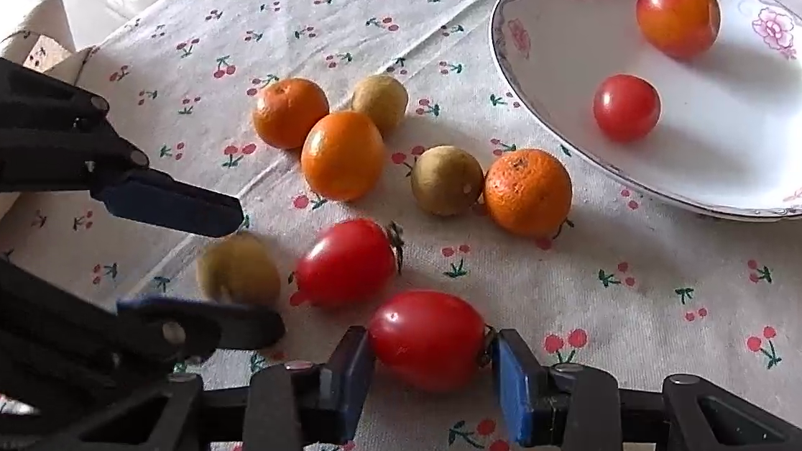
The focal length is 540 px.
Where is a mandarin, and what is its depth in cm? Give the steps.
Pixel: (527, 193)
Opposite edges: (527, 149), (527, 237)
Apparent span = 237 - 149 = 88 px
Physical span ≈ 3.0 cm
Depth = focal length · physical span / apparent span = 540 · 3.0 / 88 = 18.4 cm
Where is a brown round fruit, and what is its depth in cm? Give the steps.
Pixel: (448, 176)
Opposite edges: (411, 180), (483, 180)
Apparent span = 483 - 411 = 72 px
Physical span ≈ 2.6 cm
Depth = focal length · physical span / apparent span = 540 · 2.6 / 72 = 19.5 cm
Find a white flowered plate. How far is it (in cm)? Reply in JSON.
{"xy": [763, 128], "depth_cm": 21.4}
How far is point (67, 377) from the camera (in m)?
0.095
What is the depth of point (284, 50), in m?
0.266
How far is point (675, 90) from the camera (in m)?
0.230
